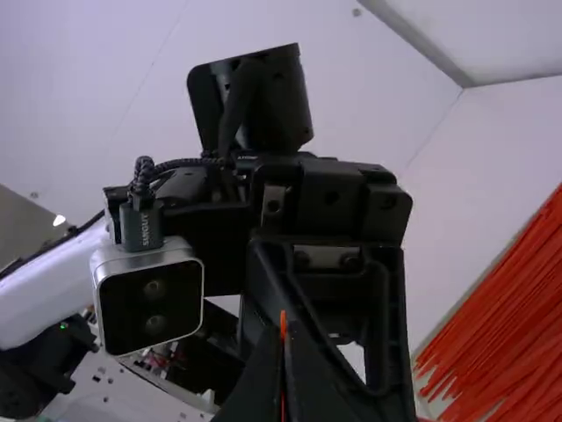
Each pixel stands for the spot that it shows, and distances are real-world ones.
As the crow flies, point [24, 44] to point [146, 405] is 72.0 centimeters.
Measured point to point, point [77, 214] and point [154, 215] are 75.8 centimeters apart.
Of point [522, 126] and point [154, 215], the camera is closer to point [154, 215].
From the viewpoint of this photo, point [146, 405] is 36.7 centimeters away.
